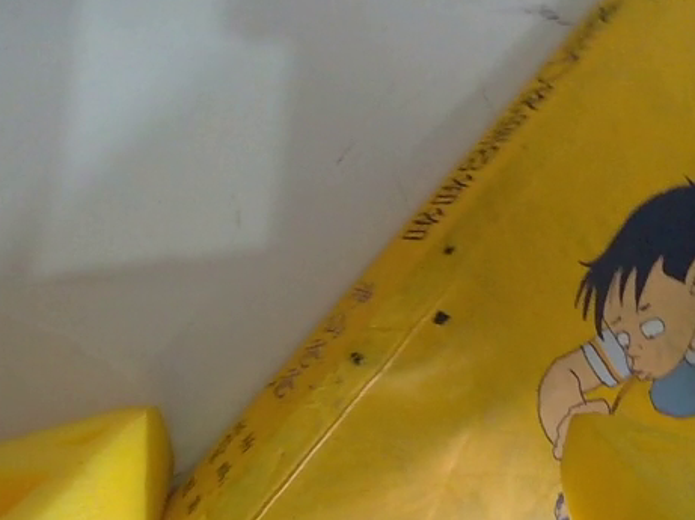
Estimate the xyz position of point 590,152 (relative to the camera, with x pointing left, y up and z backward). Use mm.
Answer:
(-44, 19, -105)

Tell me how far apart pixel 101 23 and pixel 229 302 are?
1.71 inches

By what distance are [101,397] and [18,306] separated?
0.018m

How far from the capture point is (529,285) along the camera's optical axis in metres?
0.103

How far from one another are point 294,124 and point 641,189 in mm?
66

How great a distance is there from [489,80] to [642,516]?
7.3 centimetres

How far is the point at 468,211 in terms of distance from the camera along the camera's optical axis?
99 mm

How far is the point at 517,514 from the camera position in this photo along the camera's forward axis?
11.0cm

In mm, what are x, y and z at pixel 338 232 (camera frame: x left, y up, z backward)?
(1, 5, -98)

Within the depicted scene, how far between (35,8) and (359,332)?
0.063m

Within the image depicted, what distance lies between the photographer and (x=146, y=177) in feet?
0.279

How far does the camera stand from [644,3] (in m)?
0.108

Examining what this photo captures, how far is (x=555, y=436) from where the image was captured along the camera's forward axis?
0.110m

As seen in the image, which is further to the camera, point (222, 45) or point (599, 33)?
point (599, 33)

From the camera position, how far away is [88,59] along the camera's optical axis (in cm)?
7.9

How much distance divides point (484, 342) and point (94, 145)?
0.068 m

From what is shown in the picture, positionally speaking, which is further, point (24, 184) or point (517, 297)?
point (517, 297)

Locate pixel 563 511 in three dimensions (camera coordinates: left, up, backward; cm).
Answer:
(-4.2, -4.9, -11.3)

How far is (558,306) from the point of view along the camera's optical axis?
0.346ft

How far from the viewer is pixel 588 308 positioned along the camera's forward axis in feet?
0.356
